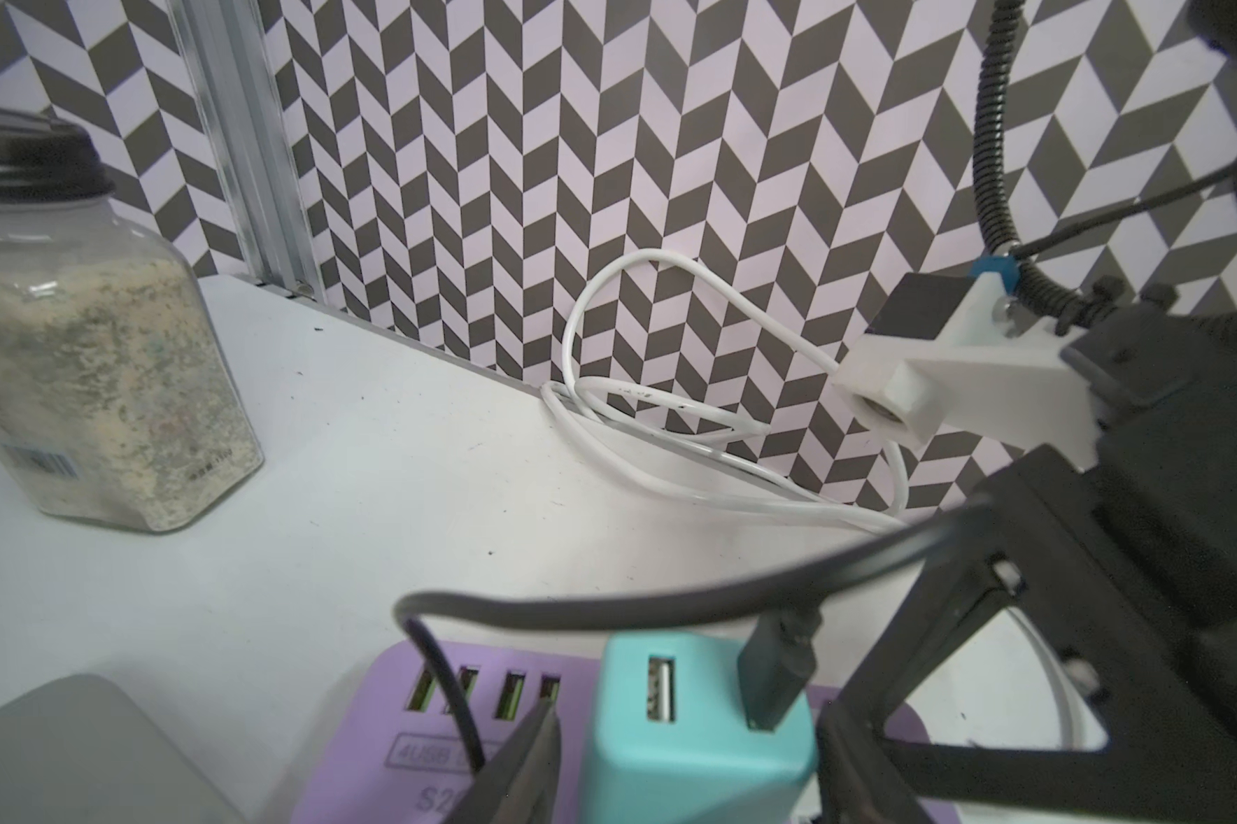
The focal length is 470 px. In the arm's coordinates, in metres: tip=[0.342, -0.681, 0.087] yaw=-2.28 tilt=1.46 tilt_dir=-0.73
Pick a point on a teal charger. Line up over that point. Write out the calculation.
Teal charger: at (695, 741)
Spot straight below the gripper: (656, 708)
Offset right in the picture ≈ 0.005 m
Offset up in the picture ≈ -0.012 m
Picture right, in the arm's axes = (cos(yaw), sin(yaw)) = (cos(-2.28), sin(-2.28)) = (-0.651, -0.759)
Picture up, in the arm's axes = (-sin(yaw), cos(yaw)) = (0.759, -0.651)
Move = offset right × picture right + offset up × picture up = 0.005 × (-0.651, -0.759) + (-0.012) × (0.759, -0.651) = (-0.012, 0.004) m
Goal = tip + move = (0.342, -0.681) + (-0.012, 0.004) = (0.330, -0.677) m
Distance to move = √((-0.012)² + 0.004²) = 0.013 m
Lined up to begin with (within 0.02 m)? 0.013 < 0.02, so yes
